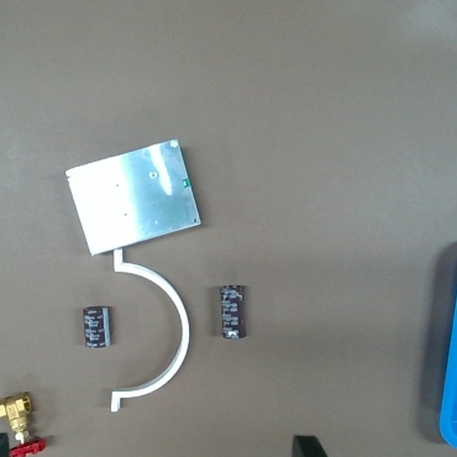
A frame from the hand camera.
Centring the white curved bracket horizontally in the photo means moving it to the right.
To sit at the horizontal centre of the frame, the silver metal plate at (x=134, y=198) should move right.
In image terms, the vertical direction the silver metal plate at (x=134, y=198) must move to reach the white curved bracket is down.
